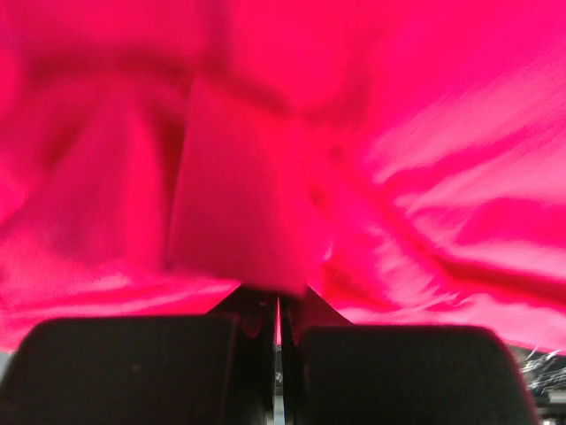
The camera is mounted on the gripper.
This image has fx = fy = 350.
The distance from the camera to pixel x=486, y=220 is 12cm.
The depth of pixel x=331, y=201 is 11cm.
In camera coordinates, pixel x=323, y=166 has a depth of 10cm.
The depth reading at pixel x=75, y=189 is 10cm.
